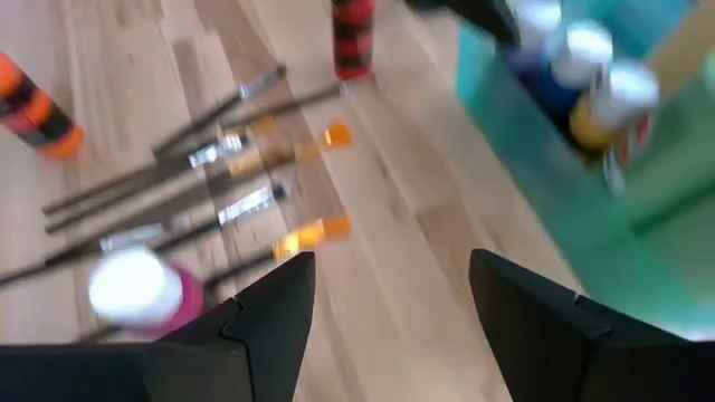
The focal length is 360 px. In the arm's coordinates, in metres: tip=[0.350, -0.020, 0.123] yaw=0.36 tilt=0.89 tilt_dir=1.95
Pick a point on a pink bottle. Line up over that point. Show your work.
Pink bottle: pixel (140, 293)
Spot straight below the gripper: (387, 338)
Offset right in the picture ≈ -0.096 m
Offset up in the picture ≈ 0.000 m
Picture right, in the arm's axes = (cos(yaw), sin(yaw)) = (cos(0.36), sin(0.36)) = (0.936, 0.352)
Picture up, in the arm's axes = (-sin(yaw), cos(yaw)) = (-0.352, 0.936)
Move = offset right × picture right + offset up × picture up = -0.096 × (0.936, 0.352) + 0.000 × (-0.352, 0.936) = (-0.090, -0.034) m
Target = tip + move = (0.350, -0.020) + (-0.090, -0.034) = (0.260, -0.054) m
Distance to move = √((-0.090)² + (-0.034)²) = 0.096 m
Already lined up (within 0.02 m)? 0.096 ≥ 0.02, so no
